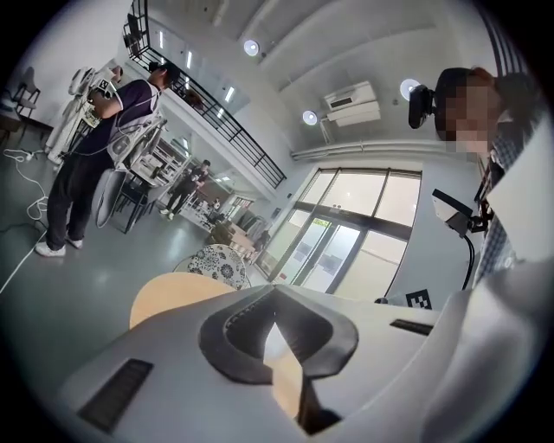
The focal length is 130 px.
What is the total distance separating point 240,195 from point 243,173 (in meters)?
1.557

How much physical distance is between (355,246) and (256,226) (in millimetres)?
2613

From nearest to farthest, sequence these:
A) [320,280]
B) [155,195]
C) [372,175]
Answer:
[155,195] < [320,280] < [372,175]

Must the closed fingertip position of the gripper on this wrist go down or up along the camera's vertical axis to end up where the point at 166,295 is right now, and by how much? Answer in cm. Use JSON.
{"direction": "down", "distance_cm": 15.2}

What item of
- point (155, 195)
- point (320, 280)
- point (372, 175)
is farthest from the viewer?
point (372, 175)

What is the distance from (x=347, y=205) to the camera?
10.202ft

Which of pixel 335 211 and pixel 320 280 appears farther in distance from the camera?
pixel 335 211

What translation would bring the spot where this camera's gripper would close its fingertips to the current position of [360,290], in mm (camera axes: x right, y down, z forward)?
(1613, 1241, 1926)

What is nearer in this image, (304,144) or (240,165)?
(240,165)

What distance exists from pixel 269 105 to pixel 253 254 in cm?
501.9

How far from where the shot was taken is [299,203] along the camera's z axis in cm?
409.9

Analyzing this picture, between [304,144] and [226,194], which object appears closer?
[304,144]

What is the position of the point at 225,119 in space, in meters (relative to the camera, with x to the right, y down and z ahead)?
(-1.567, -3.278, 3.419)

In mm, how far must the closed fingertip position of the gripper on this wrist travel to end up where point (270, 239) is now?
3840

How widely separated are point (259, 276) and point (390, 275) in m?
3.112

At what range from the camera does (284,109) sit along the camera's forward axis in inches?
153.77

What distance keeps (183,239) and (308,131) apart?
17.162ft

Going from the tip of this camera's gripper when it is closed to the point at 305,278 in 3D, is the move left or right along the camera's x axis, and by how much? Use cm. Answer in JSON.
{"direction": "right", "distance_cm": 70.4}

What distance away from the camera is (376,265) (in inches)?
82.30

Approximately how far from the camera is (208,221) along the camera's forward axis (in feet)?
16.403

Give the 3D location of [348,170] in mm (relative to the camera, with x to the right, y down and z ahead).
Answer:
(2320, -1630, 3627)

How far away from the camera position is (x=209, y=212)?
200.91 inches

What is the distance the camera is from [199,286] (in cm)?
42.4

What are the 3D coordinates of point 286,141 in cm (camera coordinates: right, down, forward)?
(48.4, -311.5, 457.7)

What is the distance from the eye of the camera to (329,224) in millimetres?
3182

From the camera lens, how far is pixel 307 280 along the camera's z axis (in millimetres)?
2786

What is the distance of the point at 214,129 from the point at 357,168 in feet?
14.587
